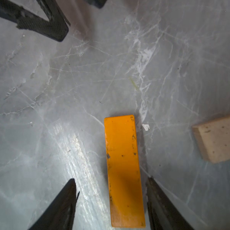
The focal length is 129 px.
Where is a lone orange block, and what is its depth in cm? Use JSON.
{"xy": [121, 159], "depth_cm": 11.3}
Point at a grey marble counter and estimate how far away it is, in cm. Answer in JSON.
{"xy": [31, 89], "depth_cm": 15.5}
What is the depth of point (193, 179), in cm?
11.6
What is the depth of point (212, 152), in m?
0.103
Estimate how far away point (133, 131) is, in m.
0.115
